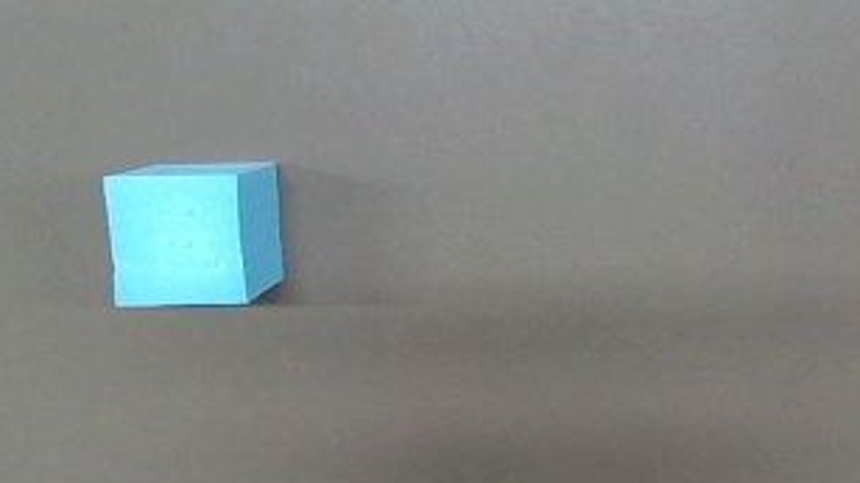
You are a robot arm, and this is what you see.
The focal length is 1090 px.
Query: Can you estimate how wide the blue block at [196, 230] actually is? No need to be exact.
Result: Maybe 7cm.
